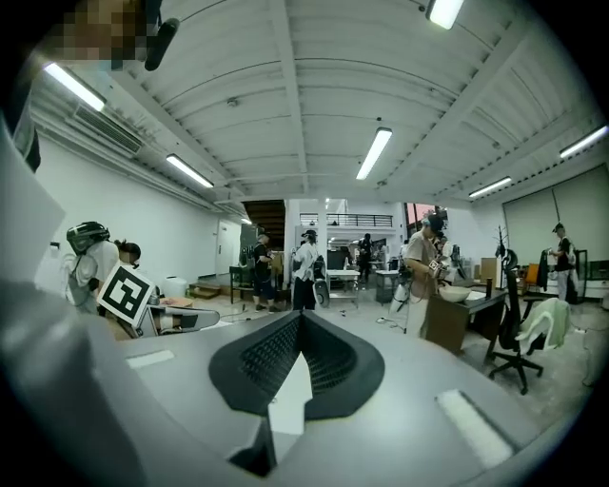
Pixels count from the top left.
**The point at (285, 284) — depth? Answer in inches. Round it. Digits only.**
139

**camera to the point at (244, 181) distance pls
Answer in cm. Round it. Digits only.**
325

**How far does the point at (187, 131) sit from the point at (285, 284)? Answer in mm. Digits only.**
3668

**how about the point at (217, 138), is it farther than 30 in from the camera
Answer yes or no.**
Yes.

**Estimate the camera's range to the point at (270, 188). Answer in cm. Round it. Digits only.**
363

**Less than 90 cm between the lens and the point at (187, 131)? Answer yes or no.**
No.

